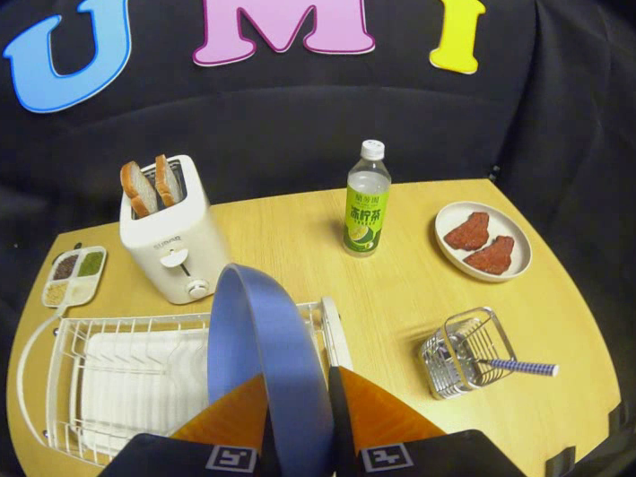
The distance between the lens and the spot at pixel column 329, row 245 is 501 mm.
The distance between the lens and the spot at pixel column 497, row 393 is 294 mm.
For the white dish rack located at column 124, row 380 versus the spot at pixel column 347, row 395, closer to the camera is the spot at pixel column 347, row 395.
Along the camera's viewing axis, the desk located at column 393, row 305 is 412 mm out.
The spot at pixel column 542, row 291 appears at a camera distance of 415 mm.
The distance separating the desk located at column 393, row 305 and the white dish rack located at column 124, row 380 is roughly 411 mm.
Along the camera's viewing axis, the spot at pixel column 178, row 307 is 393 mm out.
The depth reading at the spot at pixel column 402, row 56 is 486 mm.
